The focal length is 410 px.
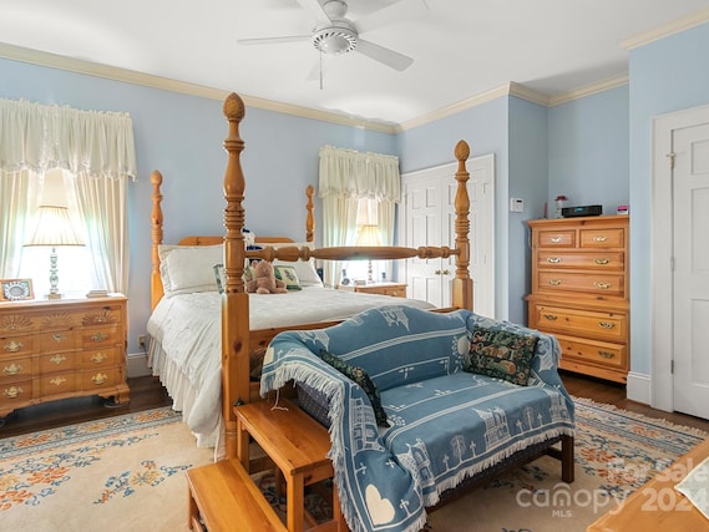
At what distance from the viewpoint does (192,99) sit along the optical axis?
387cm

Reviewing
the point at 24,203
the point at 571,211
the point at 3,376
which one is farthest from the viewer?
the point at 571,211

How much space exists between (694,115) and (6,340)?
484cm

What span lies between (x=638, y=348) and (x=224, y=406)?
10.1ft

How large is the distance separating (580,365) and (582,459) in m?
1.60

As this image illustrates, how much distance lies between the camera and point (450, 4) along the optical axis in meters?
2.66

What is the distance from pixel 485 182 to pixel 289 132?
2.13m

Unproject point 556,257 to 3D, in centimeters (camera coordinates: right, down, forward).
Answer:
(188, -8, 395)

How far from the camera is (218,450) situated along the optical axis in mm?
1956

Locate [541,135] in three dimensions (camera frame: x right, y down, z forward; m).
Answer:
(1.91, -1.34, 4.33)

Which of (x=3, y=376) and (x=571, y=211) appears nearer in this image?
(x=3, y=376)

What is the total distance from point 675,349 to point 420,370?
2.16 meters

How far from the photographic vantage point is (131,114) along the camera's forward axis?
3575mm

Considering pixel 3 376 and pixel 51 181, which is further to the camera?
pixel 51 181

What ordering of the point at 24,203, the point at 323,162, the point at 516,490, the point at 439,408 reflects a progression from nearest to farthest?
1. the point at 439,408
2. the point at 516,490
3. the point at 24,203
4. the point at 323,162

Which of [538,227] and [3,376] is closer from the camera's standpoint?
[3,376]

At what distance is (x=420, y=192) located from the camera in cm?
503

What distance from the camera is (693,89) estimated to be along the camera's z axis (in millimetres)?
2945

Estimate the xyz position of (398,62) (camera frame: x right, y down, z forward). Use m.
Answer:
(0.29, -1.37, 2.80)

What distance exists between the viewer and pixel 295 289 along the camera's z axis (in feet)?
11.7

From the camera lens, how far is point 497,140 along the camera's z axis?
4.16 meters

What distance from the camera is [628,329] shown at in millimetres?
3415

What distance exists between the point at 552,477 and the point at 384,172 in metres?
3.77
